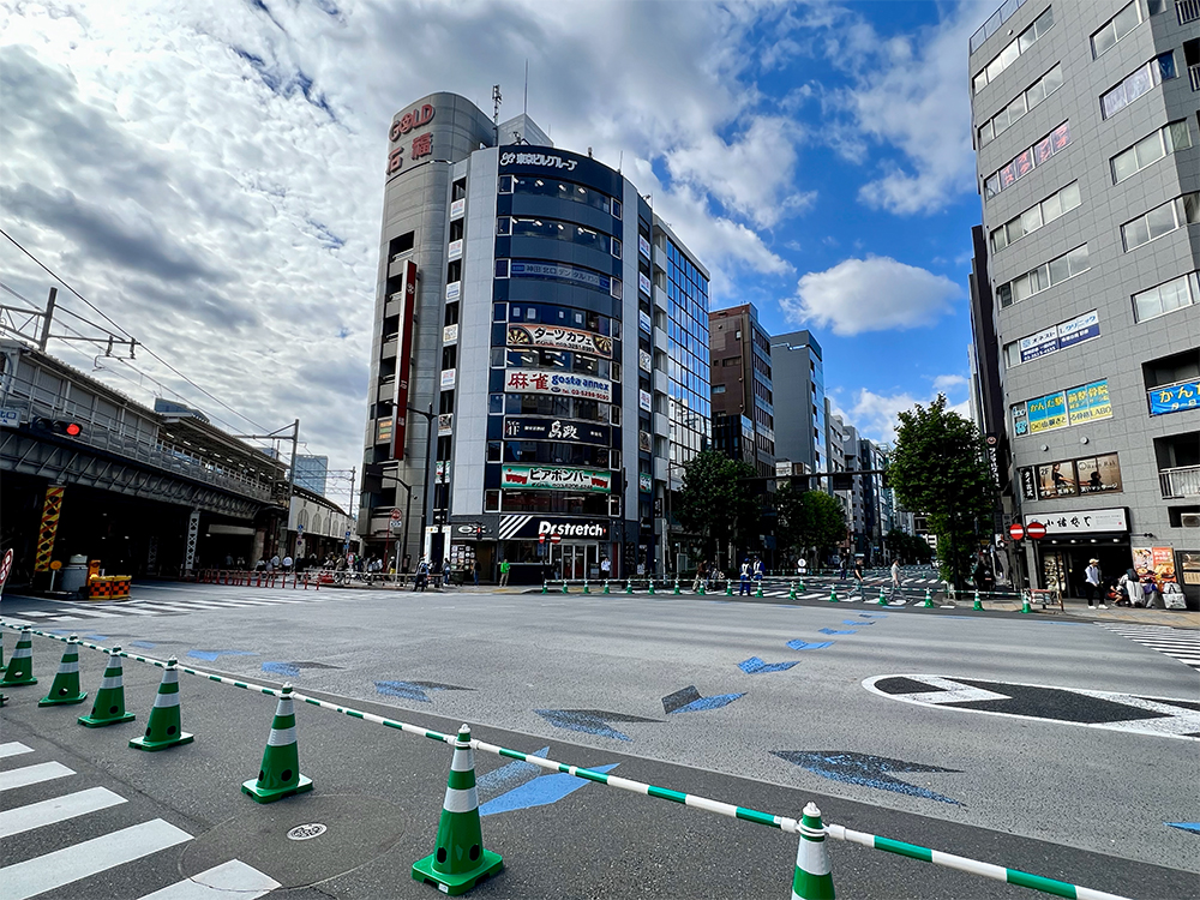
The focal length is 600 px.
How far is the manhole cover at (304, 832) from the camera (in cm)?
411.7
